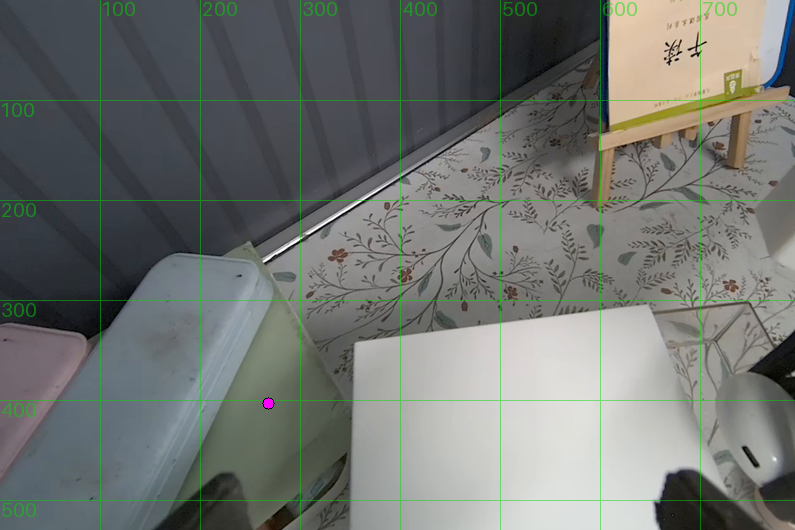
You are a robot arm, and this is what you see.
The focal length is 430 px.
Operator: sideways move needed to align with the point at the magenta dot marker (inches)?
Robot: left: 4.4 inches
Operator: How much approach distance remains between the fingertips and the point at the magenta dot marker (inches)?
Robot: ~5.3 inches
